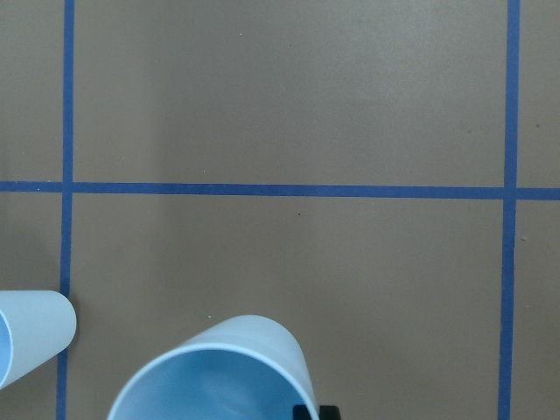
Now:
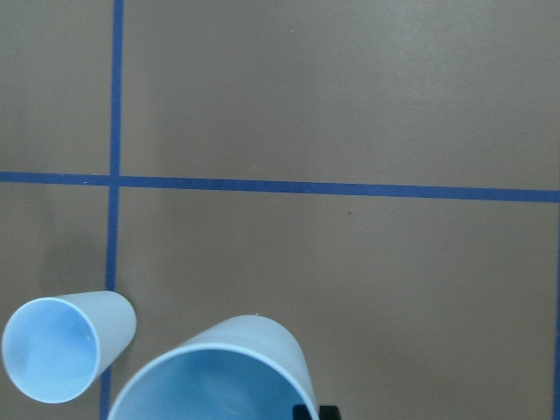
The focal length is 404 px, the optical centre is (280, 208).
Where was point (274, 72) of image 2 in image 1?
[222, 76]
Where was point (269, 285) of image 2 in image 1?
[222, 287]
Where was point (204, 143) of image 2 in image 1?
[155, 148]
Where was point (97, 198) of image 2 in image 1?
[50, 205]
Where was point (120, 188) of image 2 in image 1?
[73, 195]
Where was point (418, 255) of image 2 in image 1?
[366, 255]
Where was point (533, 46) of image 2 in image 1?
[473, 48]
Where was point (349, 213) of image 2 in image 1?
[299, 215]
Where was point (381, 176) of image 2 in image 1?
[328, 177]
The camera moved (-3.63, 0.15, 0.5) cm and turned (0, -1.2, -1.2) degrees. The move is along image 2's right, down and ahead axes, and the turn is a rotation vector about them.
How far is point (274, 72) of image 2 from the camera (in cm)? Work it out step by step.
Same point in image 1: (222, 76)
Lens distortion: small
Without the rotation = (222, 76) rotated by (0, 1.2, 1.2) degrees = (233, 75)
Disparity in x = 233 - 274 = -41 px
Pixels from centre = 233 - 280 = -47 px
Depth = (focal length × move right - pixels from centre × move ahead) / disparity = (404 × (-3.63) - (-47) × 0.5) / (-41) = (-1466.52 - (-23.5)) / (-41) = -1443.02 / (-41) = 35.2 cm
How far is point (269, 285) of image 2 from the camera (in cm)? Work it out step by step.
Same point in image 1: (222, 287)
Lens distortion: small
Without the rotation = (222, 287) rotated by (0, 1.2, 1.2) degrees = (229, 286)
Disparity in x = 229 - 269 = -40 px
Pixels from centre = 229 - 280 = -51 px
Depth = (focal length × move right - pixels from centre × move ahead) / disparity = (404 × (-3.63) - (-51) × 0.5) / (-40) = (-1466.52 - (-25.5)) / (-40) = -1441.02 / (-40) = 36.0 cm
